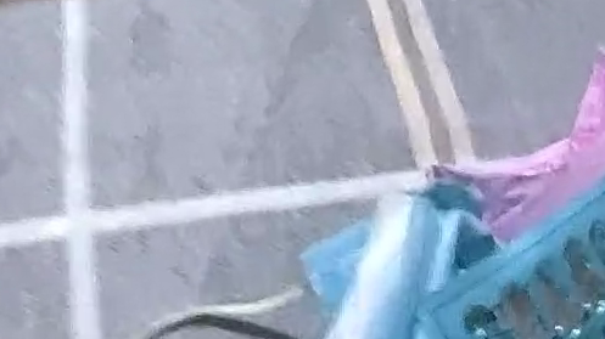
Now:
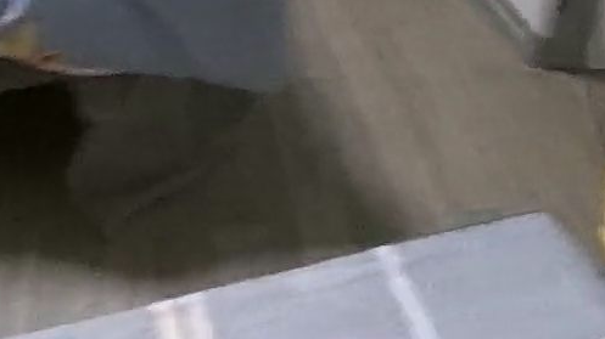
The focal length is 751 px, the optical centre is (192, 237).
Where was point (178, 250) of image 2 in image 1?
out of view
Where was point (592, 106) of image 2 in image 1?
out of view
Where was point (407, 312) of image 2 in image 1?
out of view
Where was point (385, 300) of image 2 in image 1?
out of view
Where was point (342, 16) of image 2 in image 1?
out of view
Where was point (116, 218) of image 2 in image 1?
out of view
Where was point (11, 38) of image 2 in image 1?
out of view
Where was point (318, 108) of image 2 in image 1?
out of view
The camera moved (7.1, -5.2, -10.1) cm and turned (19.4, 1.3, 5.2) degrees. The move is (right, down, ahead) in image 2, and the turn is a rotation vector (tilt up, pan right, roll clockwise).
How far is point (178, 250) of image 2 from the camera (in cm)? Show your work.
In image 1: out of view, so can't triangulate
Depth by eye ≈ 76.5 cm
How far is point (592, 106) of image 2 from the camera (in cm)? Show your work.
In image 1: out of view, so can't triangulate
Depth by eye ≈ 95.1 cm
